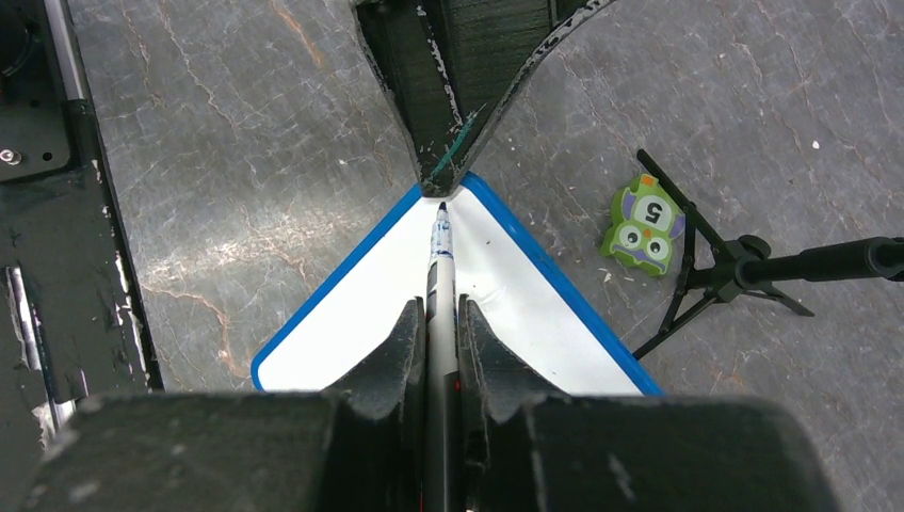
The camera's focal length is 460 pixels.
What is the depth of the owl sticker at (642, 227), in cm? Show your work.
Real span ~ 6.6 cm
Opposite edges: (627, 266), (660, 187)
Span in pixels = sqrt((660 - 627)**2 + (266 - 187)**2) = 86 px
Depth = focal length * real span / span in pixels = 460 * 6.6 / 86 = 35.3 cm
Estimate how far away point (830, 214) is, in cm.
38.6
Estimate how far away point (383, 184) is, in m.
0.348
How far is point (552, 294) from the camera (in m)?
0.187
